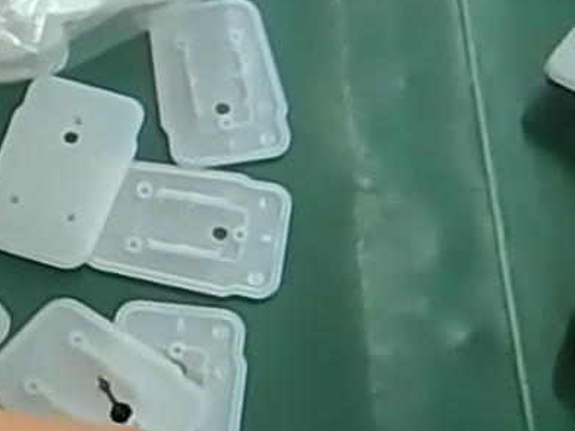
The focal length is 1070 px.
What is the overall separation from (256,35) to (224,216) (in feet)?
0.25

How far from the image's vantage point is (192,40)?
0.40 metres

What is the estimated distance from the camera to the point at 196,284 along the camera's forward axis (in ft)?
1.20

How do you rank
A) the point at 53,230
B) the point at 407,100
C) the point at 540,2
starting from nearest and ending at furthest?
the point at 53,230 < the point at 407,100 < the point at 540,2

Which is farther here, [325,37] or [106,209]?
[325,37]

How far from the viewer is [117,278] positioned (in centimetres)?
36.2

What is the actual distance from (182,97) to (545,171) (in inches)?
5.49

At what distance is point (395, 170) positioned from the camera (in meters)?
0.39

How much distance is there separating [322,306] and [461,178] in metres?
0.07

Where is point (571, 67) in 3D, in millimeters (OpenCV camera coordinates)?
(101, -53, 394)

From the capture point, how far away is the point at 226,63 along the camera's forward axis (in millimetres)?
397

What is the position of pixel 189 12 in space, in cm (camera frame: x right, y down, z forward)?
(-3.7, -7.6, 40.1)

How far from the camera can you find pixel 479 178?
0.39 m

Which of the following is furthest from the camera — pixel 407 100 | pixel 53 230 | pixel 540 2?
pixel 540 2

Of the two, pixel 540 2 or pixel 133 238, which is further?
pixel 540 2

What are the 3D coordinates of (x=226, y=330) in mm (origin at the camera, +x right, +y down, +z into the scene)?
(-21, 39, 359)

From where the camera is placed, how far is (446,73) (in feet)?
1.32

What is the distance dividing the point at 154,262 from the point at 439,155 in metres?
0.11

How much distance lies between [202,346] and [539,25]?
0.20m

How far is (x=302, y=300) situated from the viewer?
369mm

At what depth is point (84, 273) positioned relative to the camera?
360 mm

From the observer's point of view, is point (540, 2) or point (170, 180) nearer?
point (170, 180)

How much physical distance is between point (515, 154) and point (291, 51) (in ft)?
0.30
